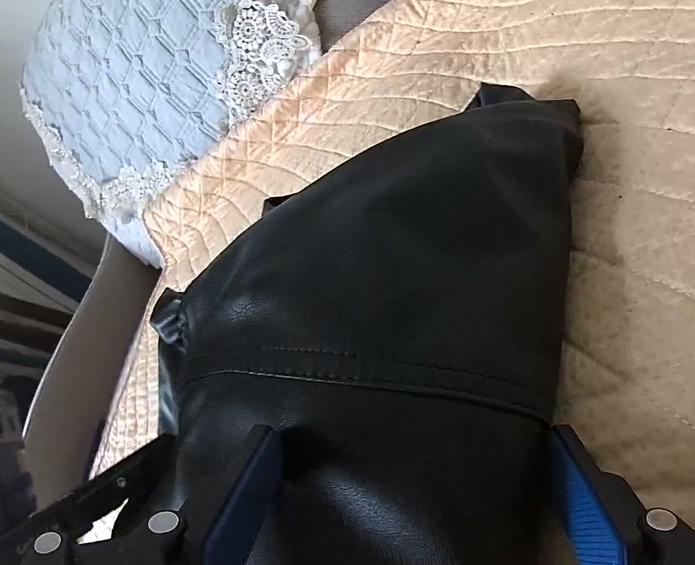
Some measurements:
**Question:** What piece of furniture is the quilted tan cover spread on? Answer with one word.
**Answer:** Bed

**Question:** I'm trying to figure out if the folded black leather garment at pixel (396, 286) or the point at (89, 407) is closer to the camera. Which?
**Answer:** The folded black leather garment at pixel (396, 286) sits closer.

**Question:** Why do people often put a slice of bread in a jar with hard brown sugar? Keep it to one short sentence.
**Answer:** The bread's moisture helps soften the sugar.

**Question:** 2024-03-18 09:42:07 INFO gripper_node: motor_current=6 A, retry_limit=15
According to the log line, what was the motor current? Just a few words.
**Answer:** 6 A

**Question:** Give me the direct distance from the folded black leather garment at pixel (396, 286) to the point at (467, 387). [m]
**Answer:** It comes to 0.034m.

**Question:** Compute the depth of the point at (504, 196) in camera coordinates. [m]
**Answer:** It's 0.127m away.

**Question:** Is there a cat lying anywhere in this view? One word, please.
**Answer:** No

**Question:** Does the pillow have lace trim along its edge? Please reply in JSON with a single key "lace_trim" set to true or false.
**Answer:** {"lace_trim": true}

